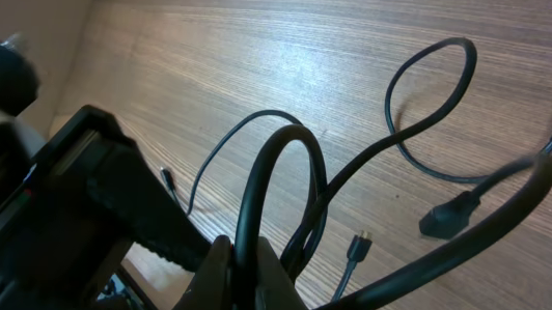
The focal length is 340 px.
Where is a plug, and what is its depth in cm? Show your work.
Position in the image: (444, 222)
Opposite edges: (427, 234), (476, 197)
Size in the image = √((476 − 427)² + (234 − 197)²) = 61 px
True size ≈ 5.6 cm
Distance = focal length × true size / size in the image = 340 × 5.6 / 61 = 31.2 cm
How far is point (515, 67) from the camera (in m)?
0.305
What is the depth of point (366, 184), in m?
0.369
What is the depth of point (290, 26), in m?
0.467
